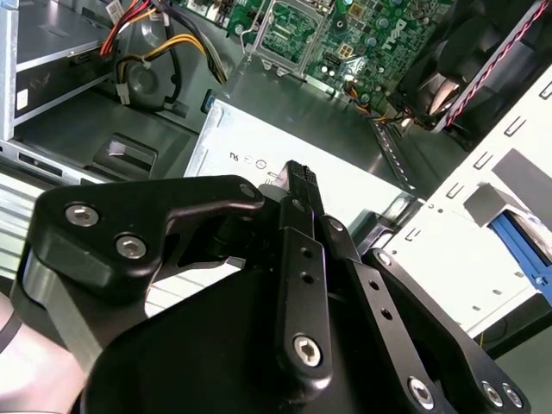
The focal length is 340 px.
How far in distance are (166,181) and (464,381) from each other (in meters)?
0.09

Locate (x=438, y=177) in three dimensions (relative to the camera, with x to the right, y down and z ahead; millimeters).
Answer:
(108, -19, 225)

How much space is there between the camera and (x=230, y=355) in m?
0.07

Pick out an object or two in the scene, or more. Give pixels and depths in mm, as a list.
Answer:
- power-supply box [259, 139]: 203 mm

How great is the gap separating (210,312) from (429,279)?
46.9 cm

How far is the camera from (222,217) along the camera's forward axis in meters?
0.11

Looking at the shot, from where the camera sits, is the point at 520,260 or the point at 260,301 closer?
the point at 260,301

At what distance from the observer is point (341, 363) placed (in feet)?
0.24

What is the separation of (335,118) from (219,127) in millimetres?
113

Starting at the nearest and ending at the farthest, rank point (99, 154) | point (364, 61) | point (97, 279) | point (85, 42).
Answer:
point (97, 279)
point (99, 154)
point (85, 42)
point (364, 61)

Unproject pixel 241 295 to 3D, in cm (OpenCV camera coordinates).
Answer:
(-0.8, 2.1, 8.1)

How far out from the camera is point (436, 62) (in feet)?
0.79

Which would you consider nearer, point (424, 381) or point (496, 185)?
point (424, 381)

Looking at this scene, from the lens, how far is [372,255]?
0.383 ft

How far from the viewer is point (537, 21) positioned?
0.529ft

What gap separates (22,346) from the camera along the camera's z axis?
14.99 inches

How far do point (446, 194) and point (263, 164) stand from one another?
0.11 metres

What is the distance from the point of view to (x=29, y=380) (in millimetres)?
374
